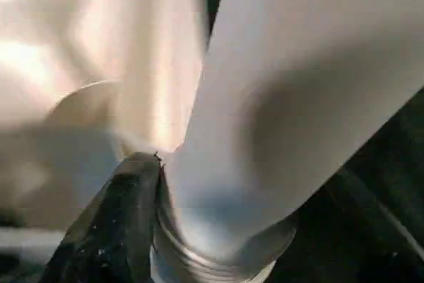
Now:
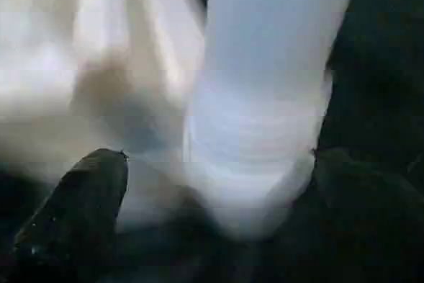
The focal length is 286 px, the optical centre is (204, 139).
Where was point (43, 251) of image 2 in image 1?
on the gripper
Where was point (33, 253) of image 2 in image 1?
on the gripper
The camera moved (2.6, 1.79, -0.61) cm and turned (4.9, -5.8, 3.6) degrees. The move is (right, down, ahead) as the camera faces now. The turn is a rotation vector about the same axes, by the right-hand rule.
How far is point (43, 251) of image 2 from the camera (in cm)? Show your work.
In image 1: it moves with the camera, so can't triangulate
Depth ≈ 5.3 cm
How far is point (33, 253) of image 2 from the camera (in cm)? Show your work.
In image 1: it moves with the camera, so can't triangulate
Depth ≈ 5.2 cm
